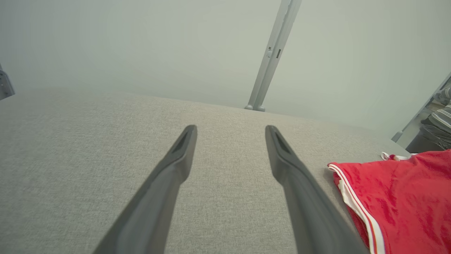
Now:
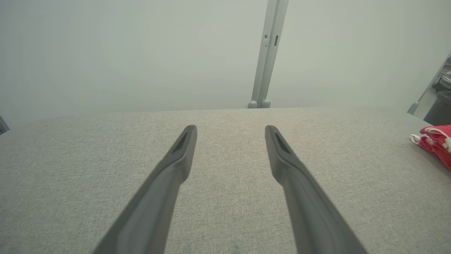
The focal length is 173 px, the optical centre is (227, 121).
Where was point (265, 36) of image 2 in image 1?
[269, 48]
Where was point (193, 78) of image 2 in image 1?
[198, 75]
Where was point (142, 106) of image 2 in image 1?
[145, 93]
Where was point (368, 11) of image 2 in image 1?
[365, 41]
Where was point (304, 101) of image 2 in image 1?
[297, 114]
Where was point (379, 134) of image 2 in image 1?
[353, 147]
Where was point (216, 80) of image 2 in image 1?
[218, 80]
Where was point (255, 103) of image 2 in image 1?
[251, 107]
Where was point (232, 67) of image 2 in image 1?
[235, 71]
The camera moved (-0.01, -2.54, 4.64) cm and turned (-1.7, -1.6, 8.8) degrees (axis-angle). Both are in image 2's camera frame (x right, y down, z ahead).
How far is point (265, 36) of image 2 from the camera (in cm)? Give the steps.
Match in image 1: (269, 48)
Lens distortion: small
Corrected for the turn = (269, 48) rotated by (1.7, 1.6, -8.8) degrees = (262, 35)
Disparity in x = 262 - 265 = -3 px, too small to triangulate
Estimated depth ≈ 61.2 cm
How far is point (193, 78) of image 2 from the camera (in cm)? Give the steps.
Match in image 1: (198, 75)
Lens distortion: small
Corrected for the turn = (198, 75) rotated by (1.7, 1.6, -8.8) degrees = (196, 74)
Disparity in y = 74 - 78 = -4 px, too small to triangulate
Estimated depth ≈ 64.0 cm
